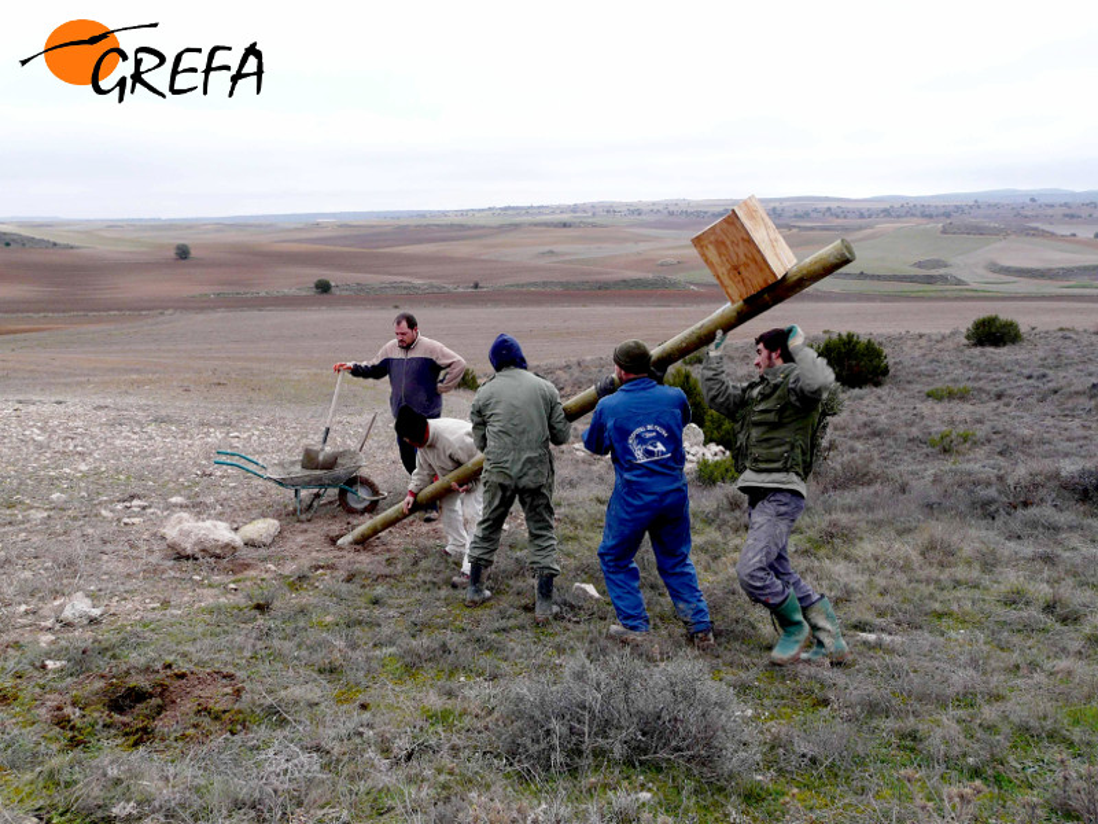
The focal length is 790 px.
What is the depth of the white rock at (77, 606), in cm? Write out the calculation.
Opposite edges: (83, 593), (58, 622)
Real span ≈ 26.1 cm
Apparent span = √((83 − 58)² + (622 − 593)²) = 38 px
Depth = focal length × real span ÷ apparent span = 790 × 26.1 ÷ 38 = 542.6 cm
